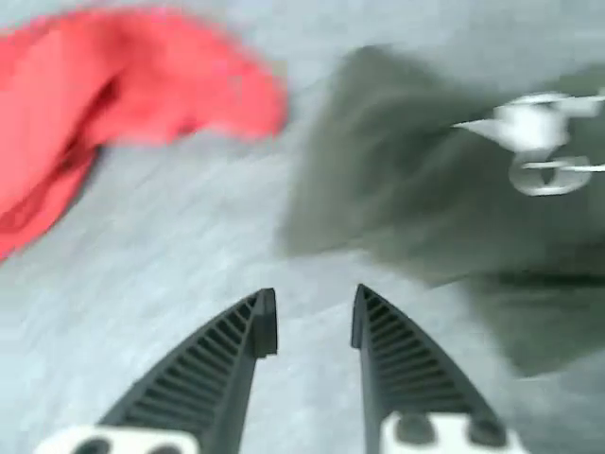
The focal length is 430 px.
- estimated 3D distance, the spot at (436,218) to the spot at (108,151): 22.4cm
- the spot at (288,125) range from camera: 27.3cm
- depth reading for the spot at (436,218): 25.7cm
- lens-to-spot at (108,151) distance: 29.7cm
